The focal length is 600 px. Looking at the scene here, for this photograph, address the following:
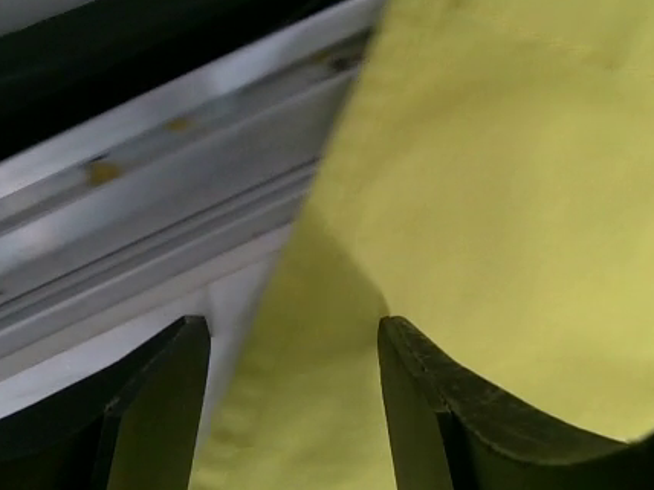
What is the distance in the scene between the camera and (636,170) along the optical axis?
0.15 meters

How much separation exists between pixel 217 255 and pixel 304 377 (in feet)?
0.13

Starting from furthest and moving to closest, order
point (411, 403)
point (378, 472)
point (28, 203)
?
point (378, 472)
point (28, 203)
point (411, 403)

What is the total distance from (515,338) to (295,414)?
0.06 metres

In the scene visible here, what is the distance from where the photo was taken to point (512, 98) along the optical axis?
14.7 cm

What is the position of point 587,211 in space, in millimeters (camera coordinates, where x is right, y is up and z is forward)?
(67, 9, 155)

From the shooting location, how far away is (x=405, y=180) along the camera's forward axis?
0.15 m

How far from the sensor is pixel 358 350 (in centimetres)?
15.7

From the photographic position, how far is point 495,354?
0.523 ft

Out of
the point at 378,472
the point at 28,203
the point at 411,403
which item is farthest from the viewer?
the point at 378,472

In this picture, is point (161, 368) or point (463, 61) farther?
point (463, 61)

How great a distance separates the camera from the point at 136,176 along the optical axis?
0.14m

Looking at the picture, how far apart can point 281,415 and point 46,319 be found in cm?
6.5

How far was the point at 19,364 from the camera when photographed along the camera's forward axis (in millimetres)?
147

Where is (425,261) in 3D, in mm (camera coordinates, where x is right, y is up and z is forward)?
(25, -4, 151)

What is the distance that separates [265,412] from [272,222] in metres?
0.05

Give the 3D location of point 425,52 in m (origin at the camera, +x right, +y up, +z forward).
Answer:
(0.024, 0.046, 0.146)

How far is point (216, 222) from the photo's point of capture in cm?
14.9

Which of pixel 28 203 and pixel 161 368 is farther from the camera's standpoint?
pixel 28 203

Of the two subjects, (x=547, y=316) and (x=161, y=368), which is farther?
(x=547, y=316)

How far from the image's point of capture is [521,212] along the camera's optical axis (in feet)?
0.50

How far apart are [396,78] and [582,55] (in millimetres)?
46
